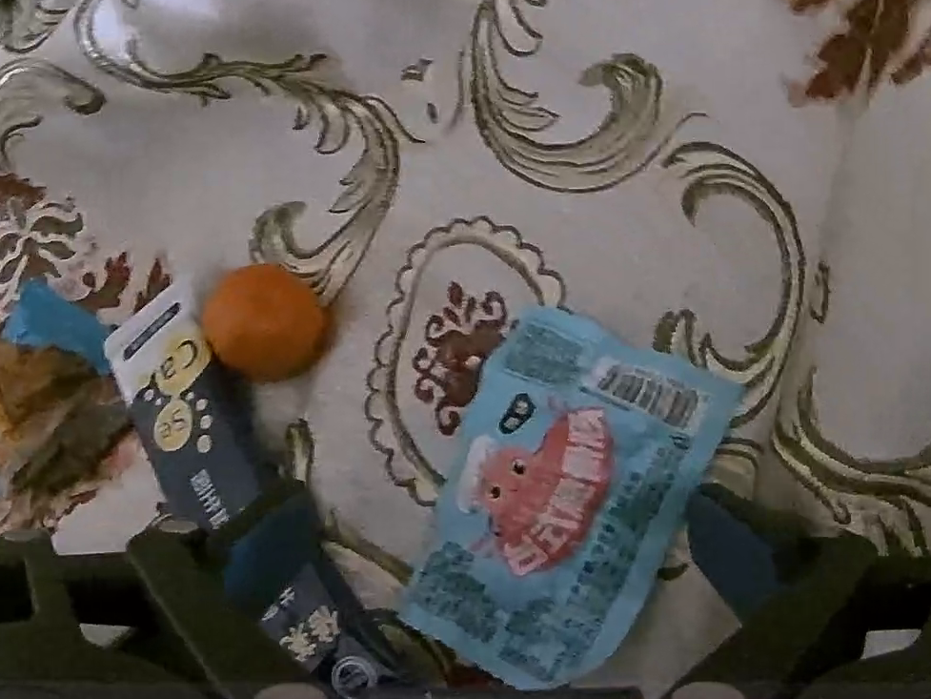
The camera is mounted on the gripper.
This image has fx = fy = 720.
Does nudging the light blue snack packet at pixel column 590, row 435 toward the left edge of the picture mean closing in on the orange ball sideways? Yes
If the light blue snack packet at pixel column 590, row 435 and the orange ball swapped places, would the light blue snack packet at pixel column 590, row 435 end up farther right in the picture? No
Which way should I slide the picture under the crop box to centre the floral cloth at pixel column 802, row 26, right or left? Left
